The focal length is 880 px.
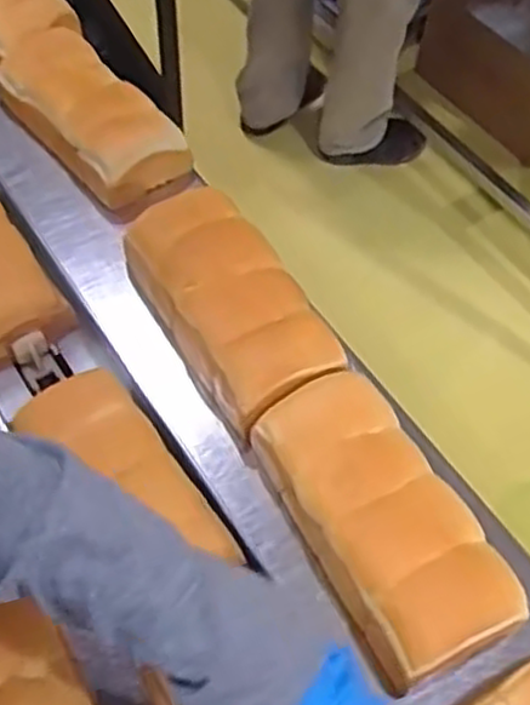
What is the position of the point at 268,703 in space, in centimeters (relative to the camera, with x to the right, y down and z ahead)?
(0.1, 15.7, 40.3)

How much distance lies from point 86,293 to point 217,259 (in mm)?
133

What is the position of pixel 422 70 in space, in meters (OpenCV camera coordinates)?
(0.407, -0.730, 2.252)

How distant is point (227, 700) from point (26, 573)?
0.106 m

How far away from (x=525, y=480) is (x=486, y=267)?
1.713 feet

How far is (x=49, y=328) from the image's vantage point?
2.323 ft

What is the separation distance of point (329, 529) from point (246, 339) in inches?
5.51

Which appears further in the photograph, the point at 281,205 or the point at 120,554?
the point at 281,205

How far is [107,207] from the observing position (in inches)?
29.77

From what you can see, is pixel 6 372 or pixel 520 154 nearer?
pixel 6 372

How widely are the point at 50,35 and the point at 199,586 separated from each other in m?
0.584

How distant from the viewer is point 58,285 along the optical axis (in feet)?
2.351

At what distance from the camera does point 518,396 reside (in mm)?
1815

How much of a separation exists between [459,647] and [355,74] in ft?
4.934

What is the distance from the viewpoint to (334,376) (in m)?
0.609

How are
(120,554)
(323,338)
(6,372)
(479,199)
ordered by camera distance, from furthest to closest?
(479,199)
(6,372)
(323,338)
(120,554)

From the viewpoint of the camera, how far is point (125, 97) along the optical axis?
0.755 metres

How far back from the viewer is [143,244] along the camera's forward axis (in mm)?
674

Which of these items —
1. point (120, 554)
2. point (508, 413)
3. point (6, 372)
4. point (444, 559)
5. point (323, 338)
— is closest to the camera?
point (120, 554)

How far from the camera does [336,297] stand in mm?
2025

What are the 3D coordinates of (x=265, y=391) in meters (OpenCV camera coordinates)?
(0.000, 0.027, 0.606)

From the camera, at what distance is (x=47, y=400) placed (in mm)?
637

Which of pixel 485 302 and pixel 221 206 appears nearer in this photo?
pixel 221 206
